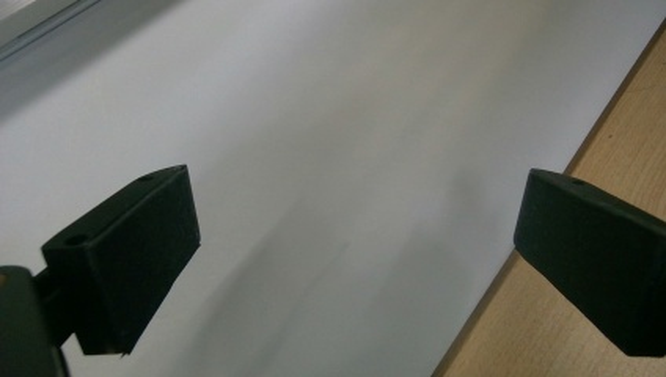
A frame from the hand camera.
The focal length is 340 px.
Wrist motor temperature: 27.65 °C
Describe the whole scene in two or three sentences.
Two dark gripper fingers reach in from the left and right sides, with nothing held between them. Behind them is a plain, smooth pale surface with soft shadows on it. A light brown wood-grain surface runs along the right side, and a pale edge shows in the top left corner.
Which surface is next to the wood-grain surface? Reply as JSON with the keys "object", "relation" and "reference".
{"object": "white surface", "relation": "next to", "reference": "wood-grain surface"}
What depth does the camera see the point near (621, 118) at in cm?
15.2 centimeters
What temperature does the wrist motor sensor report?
27.65 °C
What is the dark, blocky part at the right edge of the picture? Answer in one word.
Gripper
